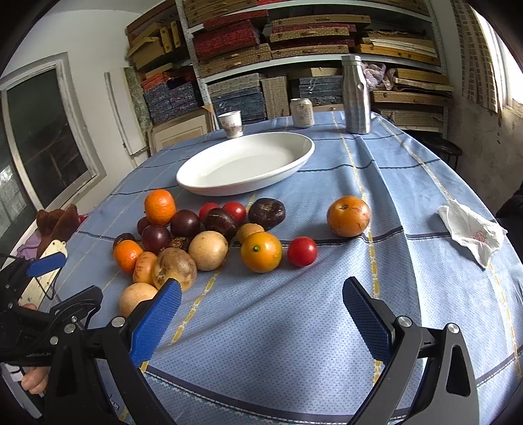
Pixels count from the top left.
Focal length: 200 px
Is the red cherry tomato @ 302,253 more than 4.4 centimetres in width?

No.

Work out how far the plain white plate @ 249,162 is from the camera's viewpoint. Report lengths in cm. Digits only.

38.3

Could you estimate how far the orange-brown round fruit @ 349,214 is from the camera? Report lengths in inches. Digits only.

6.8

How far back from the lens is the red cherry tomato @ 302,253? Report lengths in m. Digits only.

0.171

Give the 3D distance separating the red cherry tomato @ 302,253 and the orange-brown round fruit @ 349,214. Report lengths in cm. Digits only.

5.7

